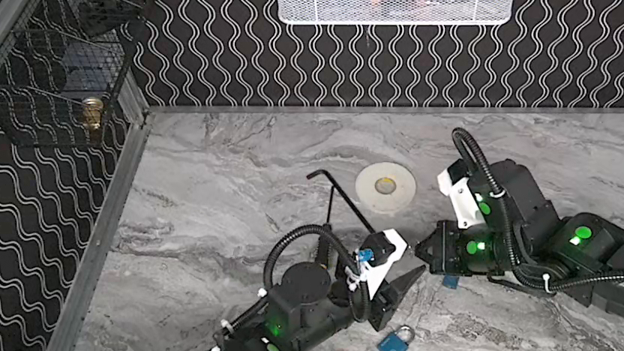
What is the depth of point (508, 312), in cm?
93.3
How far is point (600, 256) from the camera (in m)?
0.54
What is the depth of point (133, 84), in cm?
118.8
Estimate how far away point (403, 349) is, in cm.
88.7
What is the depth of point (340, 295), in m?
0.70
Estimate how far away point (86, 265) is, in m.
1.04
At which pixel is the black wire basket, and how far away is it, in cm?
(57, 76), 95.2 cm
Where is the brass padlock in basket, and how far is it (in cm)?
(91, 105), 82.3 cm
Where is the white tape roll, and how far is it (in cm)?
(386, 188), 108.8 cm
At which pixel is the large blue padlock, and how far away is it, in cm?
(396, 343), 88.9 cm
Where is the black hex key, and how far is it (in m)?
(322, 172), 1.117 m
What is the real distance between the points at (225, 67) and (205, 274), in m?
0.45
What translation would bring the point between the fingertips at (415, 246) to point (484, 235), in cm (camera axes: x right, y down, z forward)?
7.2, -2.9, -12.1
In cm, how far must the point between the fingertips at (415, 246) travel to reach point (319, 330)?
17.9
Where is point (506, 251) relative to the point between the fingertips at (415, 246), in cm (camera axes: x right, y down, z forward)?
8.4, -1.9, -17.9
